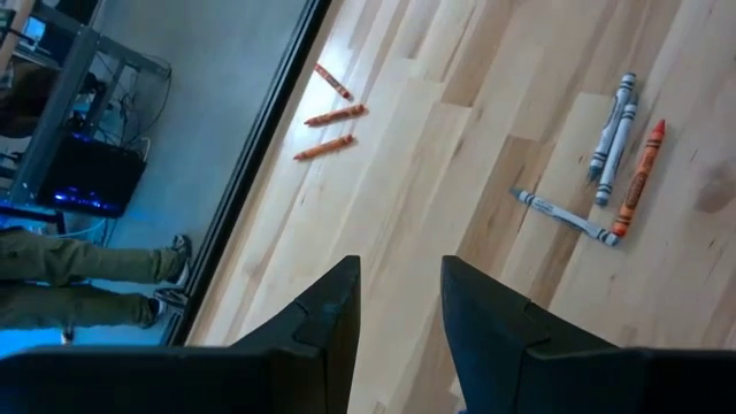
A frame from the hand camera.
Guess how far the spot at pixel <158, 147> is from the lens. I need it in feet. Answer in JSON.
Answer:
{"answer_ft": 8.7}
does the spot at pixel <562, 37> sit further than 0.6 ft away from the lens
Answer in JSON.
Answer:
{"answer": true}
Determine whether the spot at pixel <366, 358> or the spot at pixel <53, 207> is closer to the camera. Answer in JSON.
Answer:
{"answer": "spot at pixel <366, 358>"}
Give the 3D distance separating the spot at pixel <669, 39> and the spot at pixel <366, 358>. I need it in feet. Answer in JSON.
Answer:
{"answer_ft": 1.2}
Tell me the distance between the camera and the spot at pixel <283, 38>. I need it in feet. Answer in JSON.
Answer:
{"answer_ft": 7.0}
